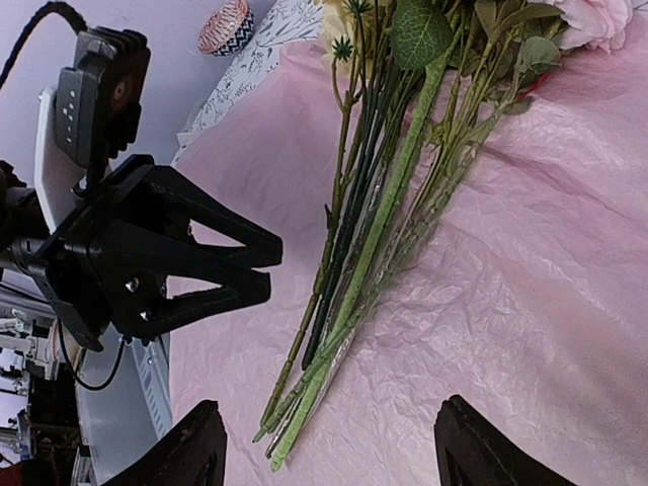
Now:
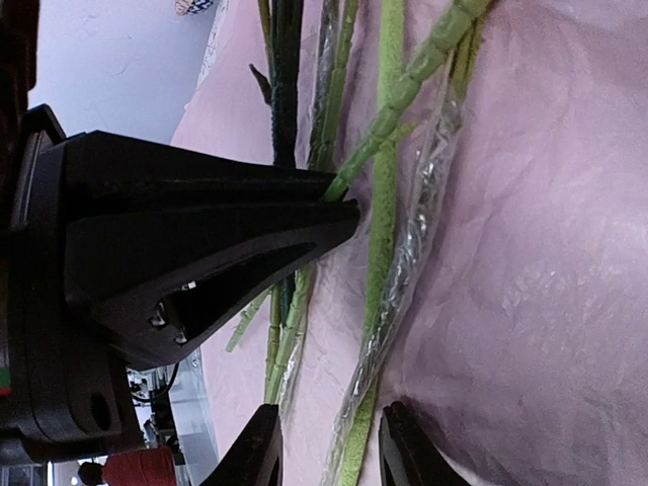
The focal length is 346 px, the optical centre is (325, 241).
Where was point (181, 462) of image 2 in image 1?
[86, 454]
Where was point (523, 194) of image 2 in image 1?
[440, 302]
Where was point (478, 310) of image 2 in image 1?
[413, 343]
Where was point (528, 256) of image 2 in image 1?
[437, 325]
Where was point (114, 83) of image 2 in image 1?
hidden
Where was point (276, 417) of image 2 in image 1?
on the gripper
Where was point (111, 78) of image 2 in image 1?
hidden
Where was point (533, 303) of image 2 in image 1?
[436, 343]
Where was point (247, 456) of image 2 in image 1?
on the gripper
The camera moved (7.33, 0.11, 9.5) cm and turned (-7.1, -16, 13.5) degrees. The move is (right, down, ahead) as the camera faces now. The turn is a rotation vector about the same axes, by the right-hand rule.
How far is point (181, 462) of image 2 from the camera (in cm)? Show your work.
Same point in image 1: (86, 454)
Lens distortion: too large to triangulate
Depth ~ 59.0 cm
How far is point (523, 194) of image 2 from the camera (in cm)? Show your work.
Same point in image 1: (440, 302)
Lens distortion: too large to triangulate
Depth ~ 6.4 cm
